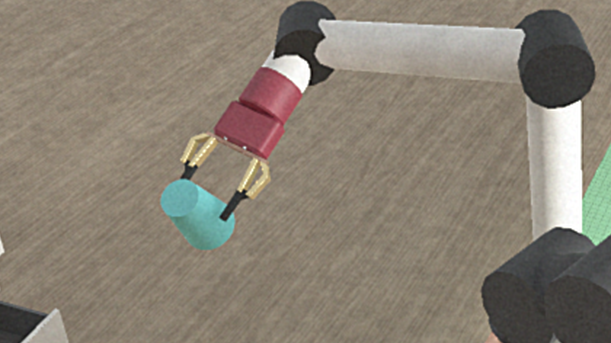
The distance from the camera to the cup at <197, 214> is 1.23 m.
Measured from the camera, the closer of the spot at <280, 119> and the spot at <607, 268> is the spot at <607, 268>.
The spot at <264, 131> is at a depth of 1.28 m.
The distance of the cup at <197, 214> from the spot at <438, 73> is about 0.37 m.
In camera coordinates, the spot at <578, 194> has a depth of 1.21 m.
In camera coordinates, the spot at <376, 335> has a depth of 2.53 m.
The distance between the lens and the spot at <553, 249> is 0.97 m.
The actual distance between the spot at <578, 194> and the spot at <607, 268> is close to 0.45 m.
